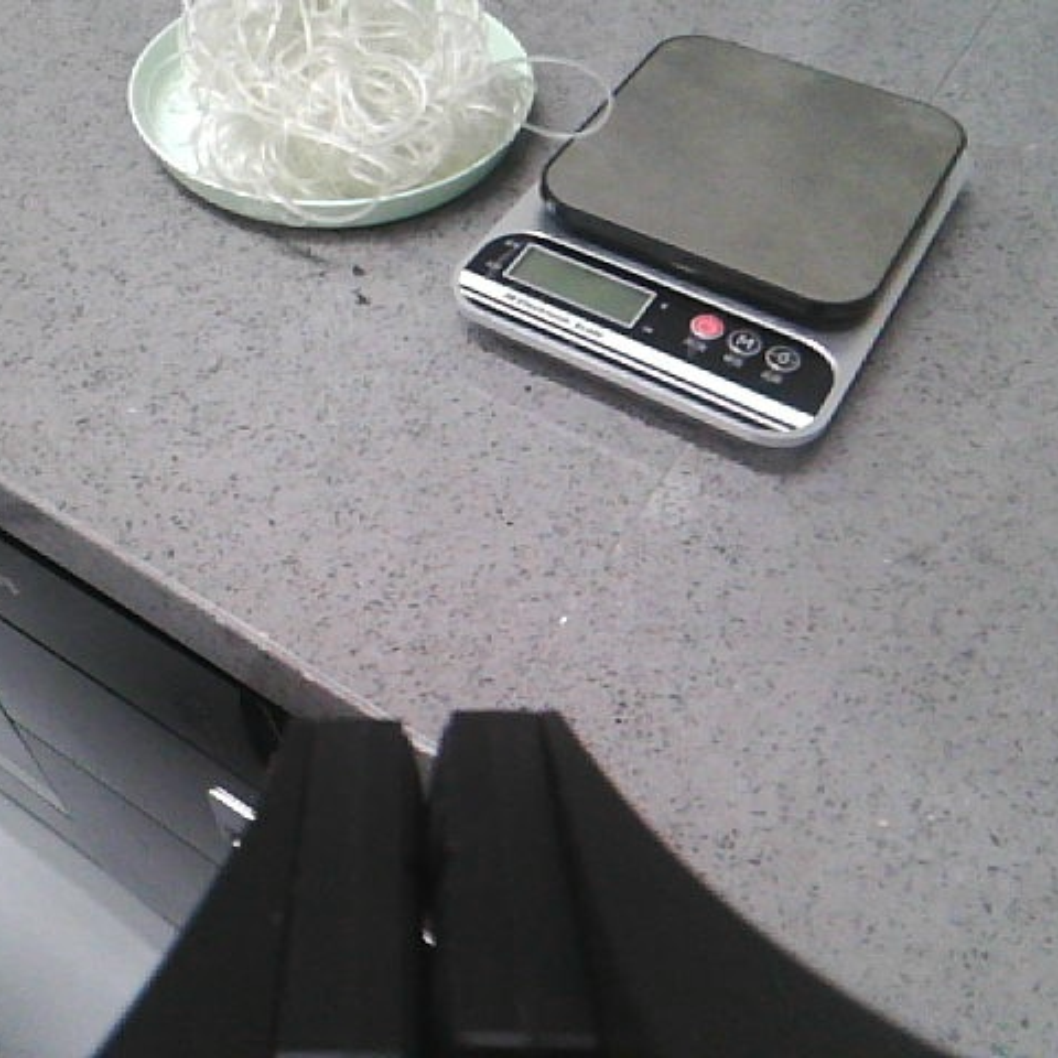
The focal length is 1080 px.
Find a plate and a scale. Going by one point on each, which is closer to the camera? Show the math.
Plate: pixel (159, 100), depth: about 50.2 cm
Scale: pixel (713, 252), depth: about 40.3 cm
Comparison: 40.3 < 50.2
Answer: scale
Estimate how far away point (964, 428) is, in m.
0.398
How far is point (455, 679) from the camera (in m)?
0.335
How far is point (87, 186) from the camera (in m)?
0.484
